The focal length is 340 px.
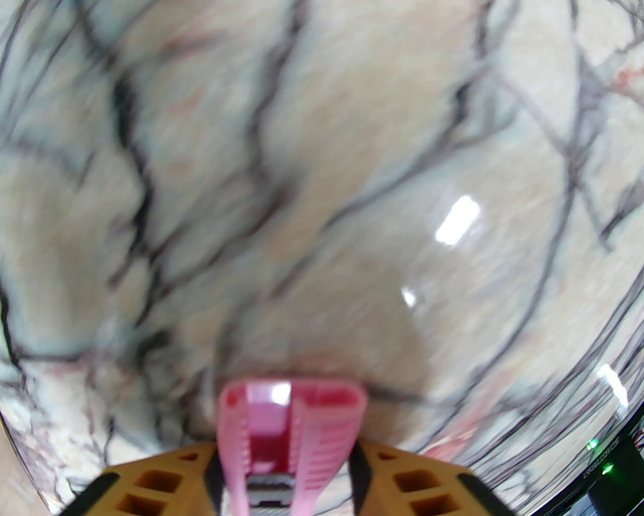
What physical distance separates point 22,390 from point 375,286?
12.7 cm

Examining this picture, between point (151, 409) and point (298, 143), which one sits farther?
point (151, 409)

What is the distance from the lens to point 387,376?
0.080m

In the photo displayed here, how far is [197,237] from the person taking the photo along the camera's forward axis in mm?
66

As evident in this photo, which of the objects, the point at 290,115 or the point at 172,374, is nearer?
the point at 290,115

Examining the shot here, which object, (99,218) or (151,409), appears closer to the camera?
(99,218)

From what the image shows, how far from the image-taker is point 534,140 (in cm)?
5.8

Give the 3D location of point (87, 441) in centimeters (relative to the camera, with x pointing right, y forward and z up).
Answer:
(-7.6, 9.4, -6.7)

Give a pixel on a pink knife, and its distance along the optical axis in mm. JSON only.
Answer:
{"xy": [288, 433], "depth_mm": 77}

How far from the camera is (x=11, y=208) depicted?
6.2cm

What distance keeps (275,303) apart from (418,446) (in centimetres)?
7.2

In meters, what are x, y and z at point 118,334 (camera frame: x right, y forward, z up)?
(-0.043, 0.075, -0.018)

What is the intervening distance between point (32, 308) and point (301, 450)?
8.3 cm

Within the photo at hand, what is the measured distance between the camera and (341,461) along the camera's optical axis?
0.262 feet

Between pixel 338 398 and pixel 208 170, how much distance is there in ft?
0.194

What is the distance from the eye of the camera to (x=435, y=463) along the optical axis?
0.223 ft

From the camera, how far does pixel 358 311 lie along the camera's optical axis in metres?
0.073

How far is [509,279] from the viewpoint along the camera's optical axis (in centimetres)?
7.1
